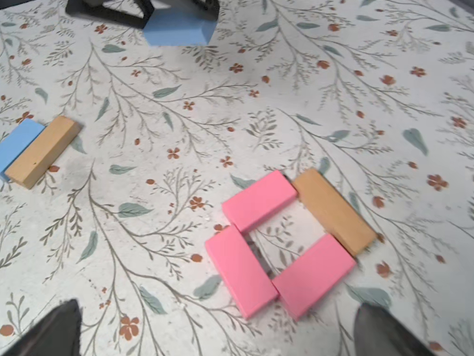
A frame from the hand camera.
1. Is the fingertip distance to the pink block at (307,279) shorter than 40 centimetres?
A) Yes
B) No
A
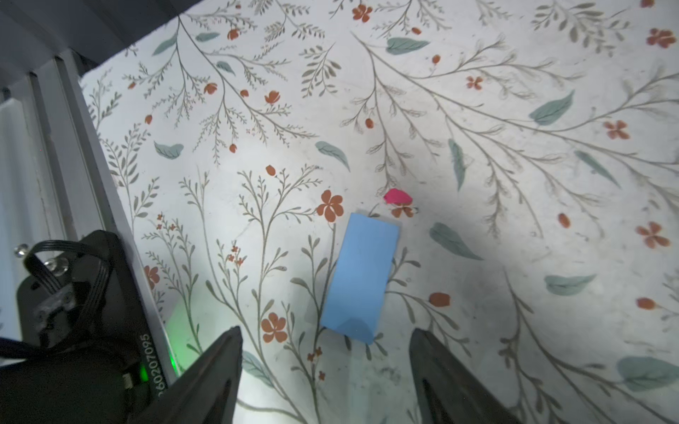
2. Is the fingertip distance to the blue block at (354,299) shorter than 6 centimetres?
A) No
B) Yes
B
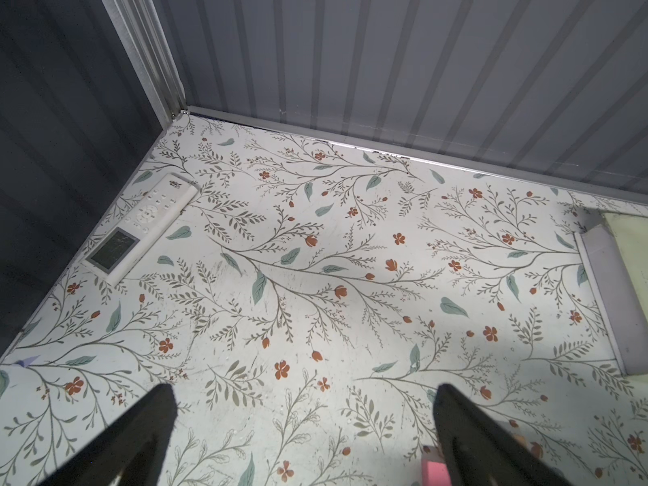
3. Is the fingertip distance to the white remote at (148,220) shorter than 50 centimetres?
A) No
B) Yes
B
